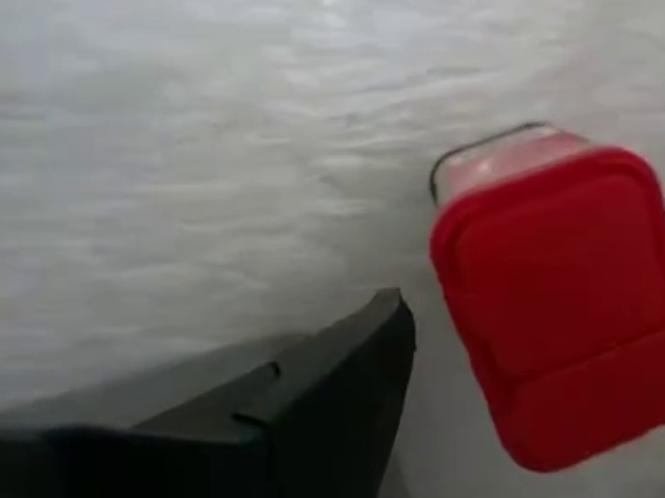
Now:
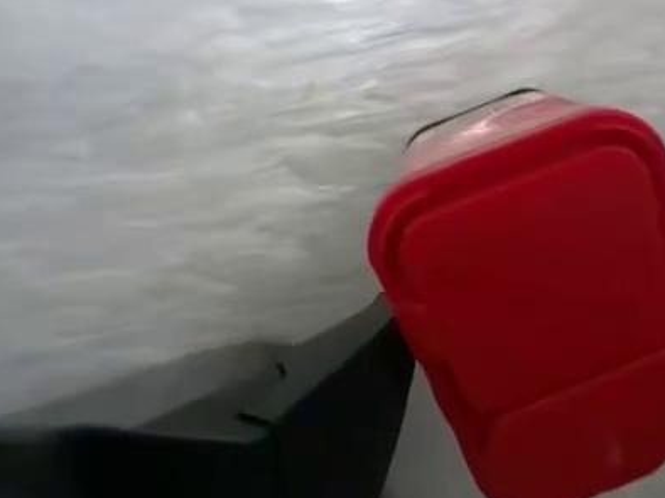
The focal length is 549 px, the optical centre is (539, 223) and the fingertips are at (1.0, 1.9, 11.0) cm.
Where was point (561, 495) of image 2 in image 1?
[568, 452]
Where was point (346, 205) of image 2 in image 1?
[375, 216]
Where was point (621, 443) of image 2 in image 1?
[617, 410]
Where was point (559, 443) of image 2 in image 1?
[566, 405]
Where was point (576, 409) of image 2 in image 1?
[580, 378]
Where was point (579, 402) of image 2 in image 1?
[583, 372]
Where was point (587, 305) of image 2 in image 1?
[593, 294]
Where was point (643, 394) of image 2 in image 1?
[633, 368]
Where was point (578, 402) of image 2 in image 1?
[582, 372]
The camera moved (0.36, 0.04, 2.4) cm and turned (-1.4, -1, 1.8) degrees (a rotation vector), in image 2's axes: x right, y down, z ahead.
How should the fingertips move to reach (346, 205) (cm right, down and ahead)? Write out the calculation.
Same point in image 1: (375, 216)
Lens distortion: small
With the camera's turn undone = (375, 216) rotated by (1.4, 1, -1.8) degrees = (385, 208)
Parallax in x = 385 - 346 = 39 px
Pixels from centre = 385 - 539 = -154 px
Depth = (focal length · move right - pixels from centre · move ahead) / parallax = (549 · 0.36 - (-154) · 2.4) / 39 = (197.64 - (-369.6)) / 39 = 567.24 / 39 = 14.5 cm
Right of the camera = (x - centre x) · depth / focal length = (346 - 539) · 14.5 / 549 = -5.1 cm
Down from the camera = (y - centre y) · depth / focal length = (205 - 223) · 14.5 / 549 = -0.5 cm
From the fingertips = (right, down, depth) - fingertips = (-5.1, -0.5, 14.5) - (1.0, 1.9, 11.0) = (-6.1, -2.4, 3.5) cm
Between the fingers? no
